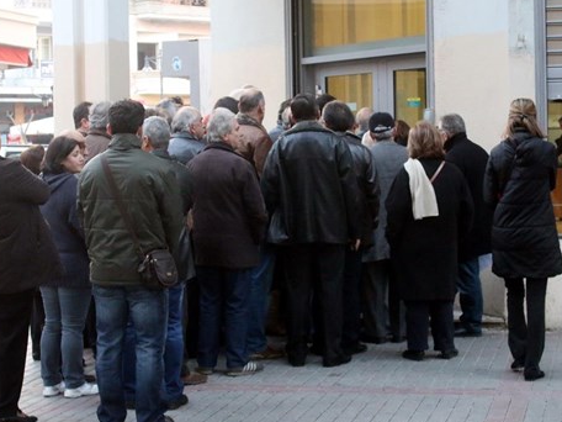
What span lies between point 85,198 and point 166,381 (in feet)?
4.76

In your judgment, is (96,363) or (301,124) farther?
(301,124)

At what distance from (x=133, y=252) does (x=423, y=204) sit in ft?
9.41

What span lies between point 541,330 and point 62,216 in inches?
134

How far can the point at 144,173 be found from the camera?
6581 millimetres

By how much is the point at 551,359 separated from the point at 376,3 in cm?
505

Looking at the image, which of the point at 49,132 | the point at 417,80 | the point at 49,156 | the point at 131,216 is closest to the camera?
the point at 131,216

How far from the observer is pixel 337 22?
12.8 meters

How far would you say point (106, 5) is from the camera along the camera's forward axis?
11.7 m

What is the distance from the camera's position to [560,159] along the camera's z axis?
9812mm

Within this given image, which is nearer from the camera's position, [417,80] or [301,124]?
[301,124]

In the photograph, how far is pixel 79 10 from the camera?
11938 mm

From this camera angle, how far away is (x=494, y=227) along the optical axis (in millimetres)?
8156

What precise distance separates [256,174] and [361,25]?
4265 millimetres

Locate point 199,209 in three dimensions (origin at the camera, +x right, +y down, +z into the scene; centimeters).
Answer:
(-59, -1, 829)

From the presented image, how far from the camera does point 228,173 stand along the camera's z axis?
8192 mm

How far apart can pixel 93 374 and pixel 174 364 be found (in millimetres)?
1406

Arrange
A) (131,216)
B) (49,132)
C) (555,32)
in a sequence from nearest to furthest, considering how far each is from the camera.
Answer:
(131,216) → (555,32) → (49,132)

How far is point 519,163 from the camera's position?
7989 millimetres

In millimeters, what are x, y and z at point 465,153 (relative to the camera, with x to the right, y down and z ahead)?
(1530, -476, 9550)

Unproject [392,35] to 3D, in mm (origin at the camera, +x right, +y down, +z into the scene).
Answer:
(1173, -1847, 12086)

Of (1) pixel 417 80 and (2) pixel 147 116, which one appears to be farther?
(1) pixel 417 80

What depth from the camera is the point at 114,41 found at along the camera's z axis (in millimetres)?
11840
